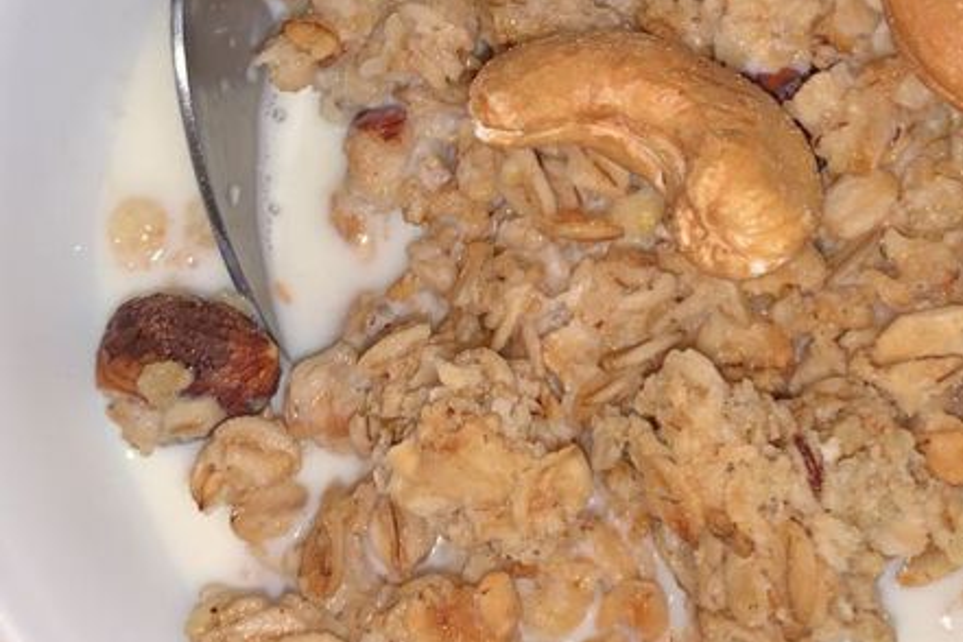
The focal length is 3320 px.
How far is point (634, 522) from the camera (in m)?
0.27
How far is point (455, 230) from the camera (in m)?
0.28
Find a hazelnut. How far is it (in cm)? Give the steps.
Location: (188, 348)
Edge pixels: (103, 330), (278, 370)
Apparent span = sqrt((278 - 103)^2 + (370 - 330)^2) = 180 px
True span ≈ 1.5 cm
Depth = focal length * true span / apparent span = 3320 * 1.5 / 180 = 27.7 cm
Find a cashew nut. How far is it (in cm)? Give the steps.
Location: (664, 138)
Edge pixels: (496, 55), (817, 219)
Apparent span = sqrt((817 - 496)^2 + (219 - 55)^2) = 360 px
True span ≈ 2.9 cm
Depth = focal length * true span / apparent span = 3320 * 2.9 / 360 = 26.7 cm
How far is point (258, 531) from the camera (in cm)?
27.9
